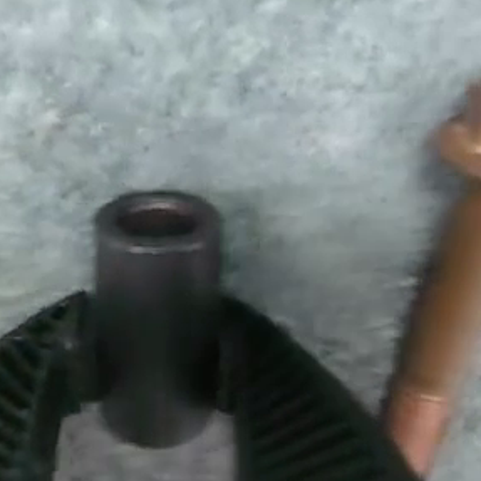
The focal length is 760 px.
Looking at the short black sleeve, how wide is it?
About 1.9 cm.

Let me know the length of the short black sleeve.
close to 3.7 cm

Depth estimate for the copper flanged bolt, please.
About 10.9 cm from the camera.

